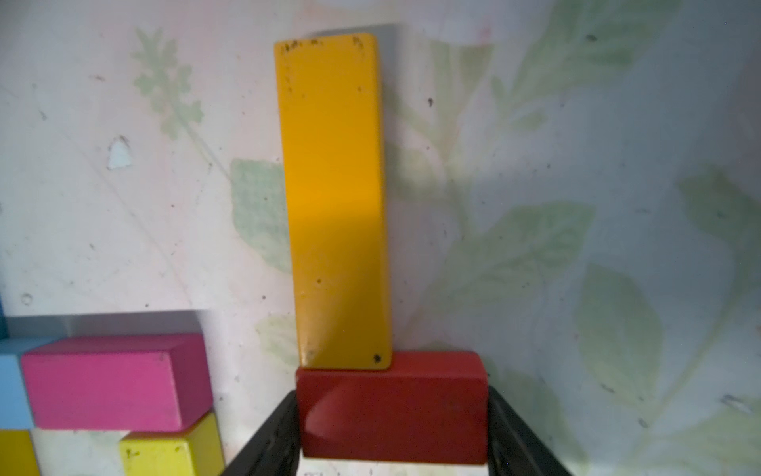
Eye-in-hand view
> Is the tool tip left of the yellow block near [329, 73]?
No
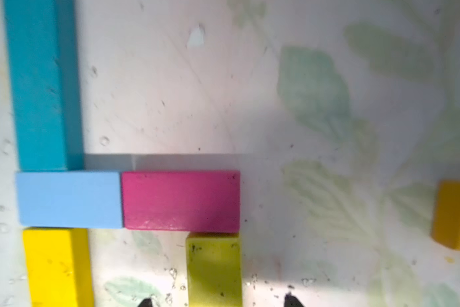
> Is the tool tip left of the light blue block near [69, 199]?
No
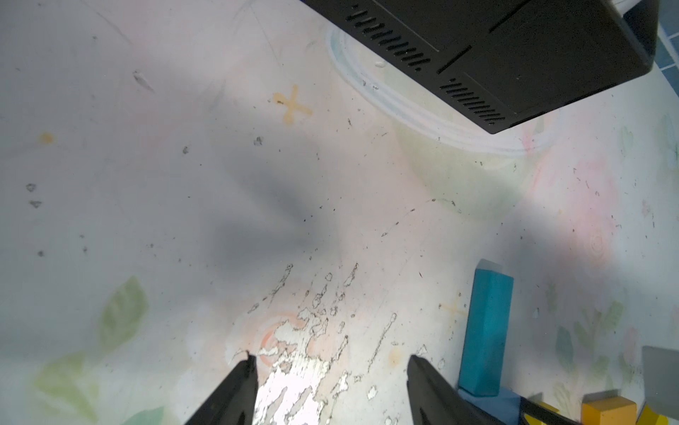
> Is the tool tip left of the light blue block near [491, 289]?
Yes
